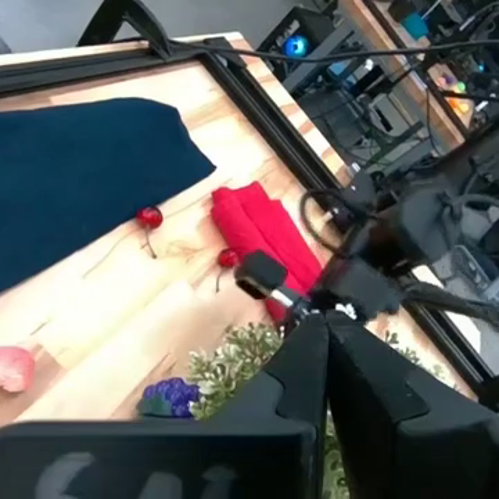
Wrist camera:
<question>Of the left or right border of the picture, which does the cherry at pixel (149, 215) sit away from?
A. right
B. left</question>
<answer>A.</answer>
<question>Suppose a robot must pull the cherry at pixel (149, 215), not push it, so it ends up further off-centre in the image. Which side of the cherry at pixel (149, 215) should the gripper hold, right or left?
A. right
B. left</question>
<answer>B.</answer>
